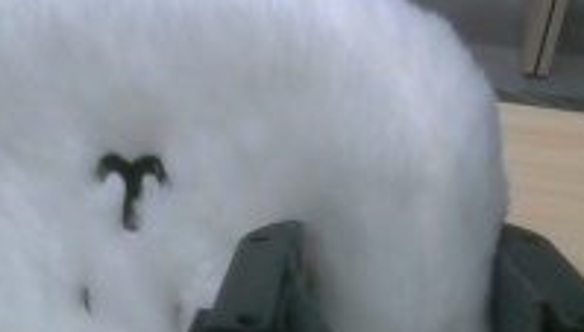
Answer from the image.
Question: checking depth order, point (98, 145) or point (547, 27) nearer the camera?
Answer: point (98, 145)

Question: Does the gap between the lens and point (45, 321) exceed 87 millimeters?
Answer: yes

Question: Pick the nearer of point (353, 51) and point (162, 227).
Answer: point (353, 51)

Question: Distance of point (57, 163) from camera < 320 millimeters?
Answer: yes

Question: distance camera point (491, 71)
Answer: about 1575 millimeters

